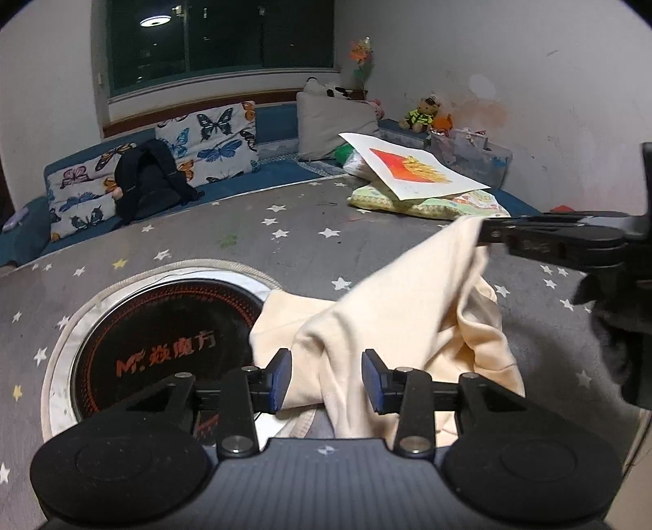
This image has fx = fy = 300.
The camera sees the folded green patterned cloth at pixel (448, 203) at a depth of 46.7 centimeters.
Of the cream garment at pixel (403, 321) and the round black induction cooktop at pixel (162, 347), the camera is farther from the round black induction cooktop.
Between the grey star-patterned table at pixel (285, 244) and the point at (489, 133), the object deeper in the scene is the point at (489, 133).
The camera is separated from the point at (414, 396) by 8.3 centimeters.
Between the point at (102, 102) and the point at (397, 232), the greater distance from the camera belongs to the point at (102, 102).
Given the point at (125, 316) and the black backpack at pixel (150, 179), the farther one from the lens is the black backpack at pixel (150, 179).
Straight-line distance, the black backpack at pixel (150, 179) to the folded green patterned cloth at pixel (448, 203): 127.3 centimeters.
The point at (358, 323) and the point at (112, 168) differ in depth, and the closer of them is the point at (358, 323).
